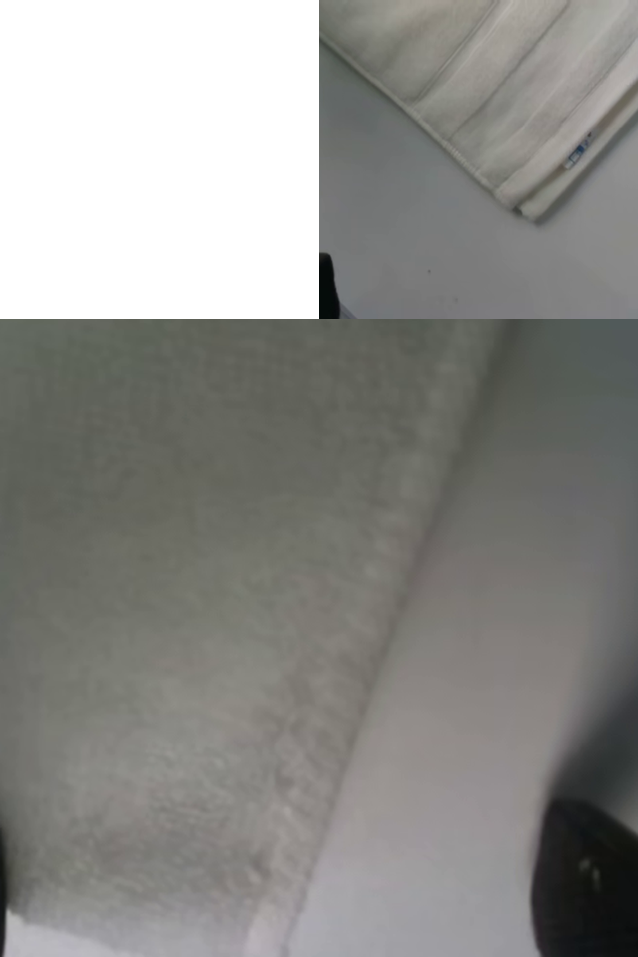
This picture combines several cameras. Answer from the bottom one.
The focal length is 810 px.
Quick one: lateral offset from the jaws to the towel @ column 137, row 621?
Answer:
Left by 1.7 centimetres
